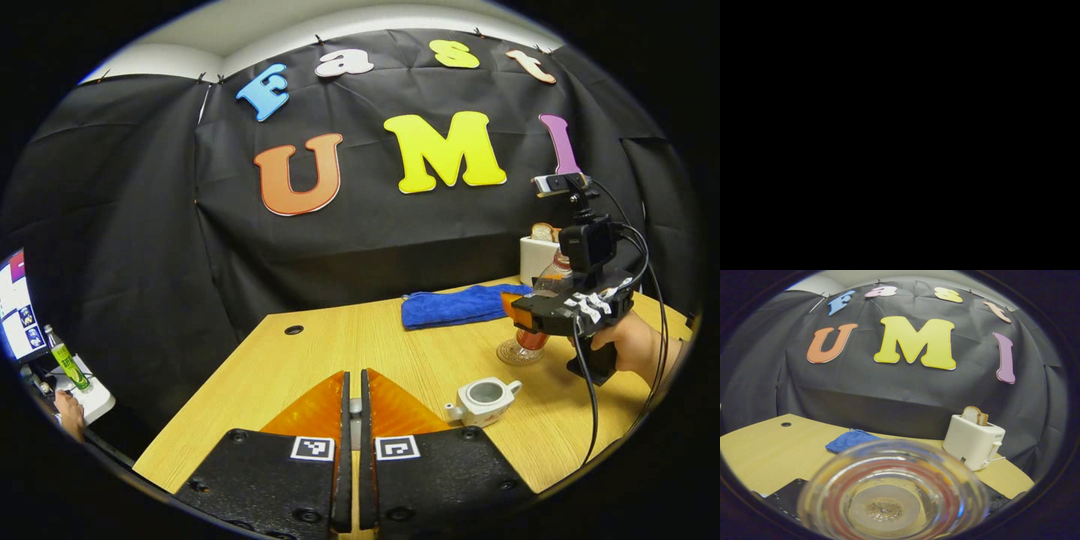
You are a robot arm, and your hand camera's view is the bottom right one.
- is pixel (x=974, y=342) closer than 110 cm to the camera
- yes
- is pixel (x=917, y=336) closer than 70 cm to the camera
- yes
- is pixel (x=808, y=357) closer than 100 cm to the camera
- yes
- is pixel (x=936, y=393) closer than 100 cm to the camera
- yes
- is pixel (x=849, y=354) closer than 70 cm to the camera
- yes
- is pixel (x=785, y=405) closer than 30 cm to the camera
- no
